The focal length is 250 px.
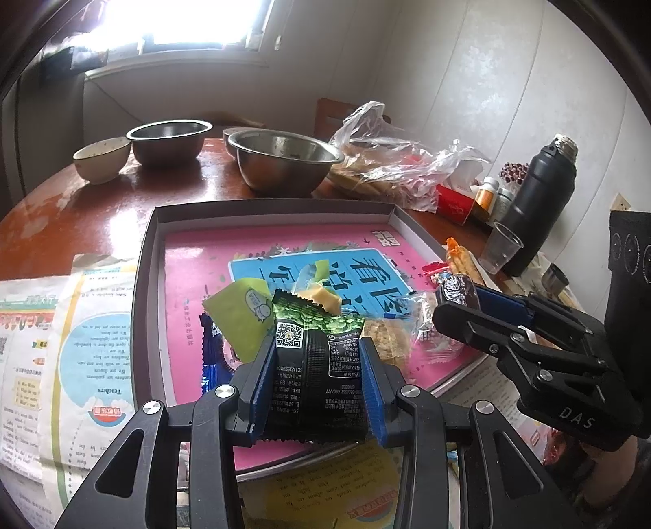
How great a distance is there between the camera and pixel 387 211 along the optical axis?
329 mm

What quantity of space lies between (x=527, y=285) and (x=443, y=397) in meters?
0.38

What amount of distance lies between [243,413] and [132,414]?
10.3cm

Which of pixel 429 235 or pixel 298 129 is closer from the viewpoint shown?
pixel 429 235

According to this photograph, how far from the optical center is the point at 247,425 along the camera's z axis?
0.219 ft

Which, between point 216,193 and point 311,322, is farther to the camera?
point 216,193

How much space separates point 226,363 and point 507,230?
466 mm

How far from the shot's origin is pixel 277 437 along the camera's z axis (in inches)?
3.77

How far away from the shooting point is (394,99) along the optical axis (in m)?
1.01

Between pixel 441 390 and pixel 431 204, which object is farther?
pixel 431 204

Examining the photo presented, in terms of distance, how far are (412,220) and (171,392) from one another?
31.5cm

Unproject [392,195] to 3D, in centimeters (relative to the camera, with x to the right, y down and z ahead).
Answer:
(12.4, -14.4, 40.4)

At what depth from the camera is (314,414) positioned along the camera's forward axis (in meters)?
0.10

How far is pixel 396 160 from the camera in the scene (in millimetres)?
338

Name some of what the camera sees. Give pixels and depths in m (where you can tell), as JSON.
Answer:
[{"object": "black flask", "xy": [541, 207]}, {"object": "shallow box lid", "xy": [268, 214], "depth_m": 0.254}, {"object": "plastic cup", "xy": [498, 248], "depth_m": 0.333}, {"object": "yellow-green packet", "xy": [240, 313], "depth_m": 0.119}, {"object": "blue packet", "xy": [212, 346], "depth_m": 0.125}, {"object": "small ceramic bowl", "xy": [101, 156]}]

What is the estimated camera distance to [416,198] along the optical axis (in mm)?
409

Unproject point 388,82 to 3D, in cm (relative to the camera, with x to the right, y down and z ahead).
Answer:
(36.5, -105.0, 100.4)

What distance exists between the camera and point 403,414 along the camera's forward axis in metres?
0.07
